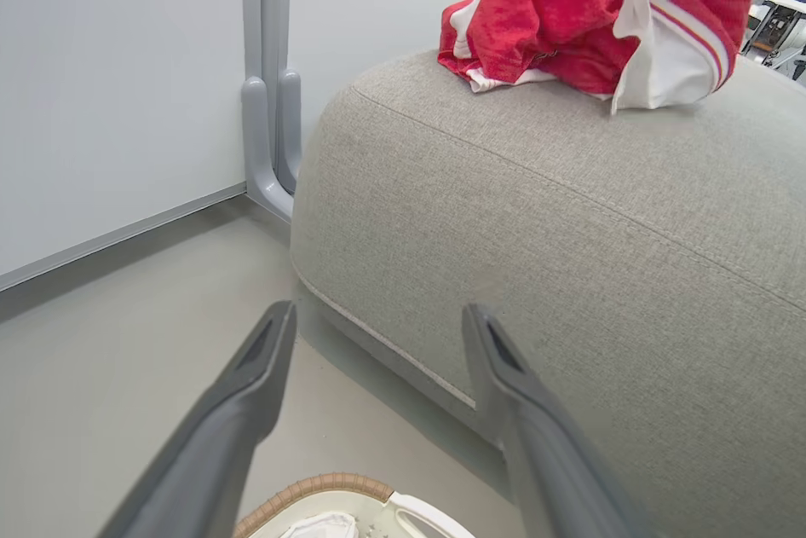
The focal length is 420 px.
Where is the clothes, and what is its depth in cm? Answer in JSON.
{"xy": [546, 38], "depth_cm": 32.5}
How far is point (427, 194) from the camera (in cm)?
32.8
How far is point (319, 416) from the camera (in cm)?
48.5
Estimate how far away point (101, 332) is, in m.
0.514
